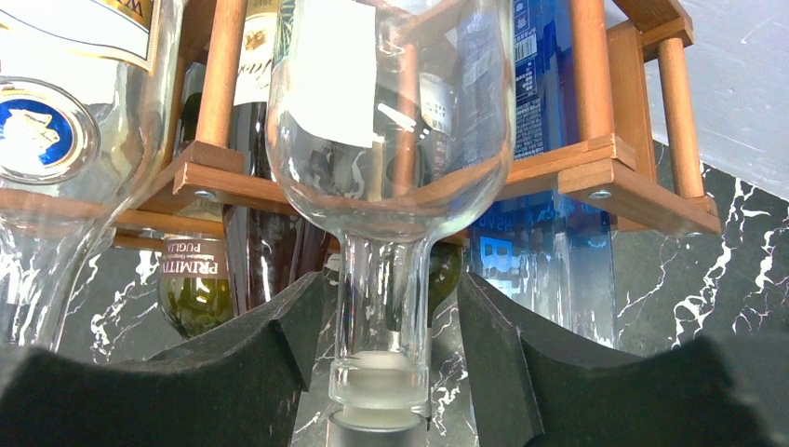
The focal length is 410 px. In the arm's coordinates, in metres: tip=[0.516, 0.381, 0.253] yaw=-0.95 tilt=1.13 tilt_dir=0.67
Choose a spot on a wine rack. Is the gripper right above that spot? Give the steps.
Wine rack: at (598, 169)
Going straight down, the gripper lands at: (390, 279)
Gap right in the picture ≈ 0.074 m
Gap up in the picture ≈ 0.034 m
Picture right, in the arm's axes = (cos(yaw), sin(yaw)) = (cos(-0.95), sin(-0.95)) = (0.582, -0.813)
Picture up, in the arm's axes = (-sin(yaw), cos(yaw)) = (0.813, 0.582)
Move = gap right × picture right + gap up × picture up = 0.074 × (0.582, -0.813) + 0.034 × (0.813, 0.582) = (0.071, -0.040) m
Goal = tip + move = (0.516, 0.381) + (0.071, -0.040) = (0.587, 0.341) m
Length of the move = √(0.071² + (-0.040)²) = 0.081 m
Lined up (within 0.02 m)? 0.081 ≥ 0.02, so no
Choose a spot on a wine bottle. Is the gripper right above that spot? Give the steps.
Wine bottle: at (277, 247)
Going straight down, the gripper lands at: (390, 279)
Gap right in the picture ≈ -0.069 m
Gap up in the picture ≈ 0.027 m
Picture right, in the arm's axes = (cos(yaw), sin(yaw)) = (cos(-0.95), sin(-0.95)) = (0.582, -0.813)
Picture up, in the arm's axes = (-sin(yaw), cos(yaw)) = (0.813, 0.582)
Move = gap right × picture right + gap up × picture up = -0.069 × (0.582, -0.813) + 0.027 × (0.813, 0.582) = (-0.018, 0.072) m
Goal = tip + move = (0.516, 0.381) + (-0.018, 0.072) = (0.498, 0.453) m
Length of the move = √((-0.018)² + 0.072²) = 0.074 m
Lined up (within 0.02 m)? 0.074 ≥ 0.02, so no
